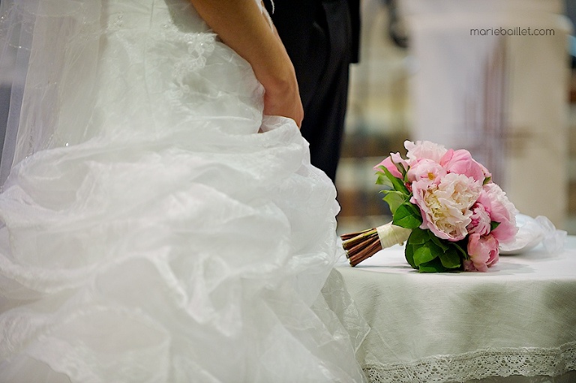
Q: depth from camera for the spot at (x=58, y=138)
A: ~4.6 ft
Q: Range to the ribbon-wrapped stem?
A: ~5.3 ft
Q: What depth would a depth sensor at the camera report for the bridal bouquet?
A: ~5.0 ft
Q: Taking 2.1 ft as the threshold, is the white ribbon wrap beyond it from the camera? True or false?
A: true
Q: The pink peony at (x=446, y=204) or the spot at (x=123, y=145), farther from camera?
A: the pink peony at (x=446, y=204)
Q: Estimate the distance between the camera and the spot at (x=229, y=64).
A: ~4.7 ft
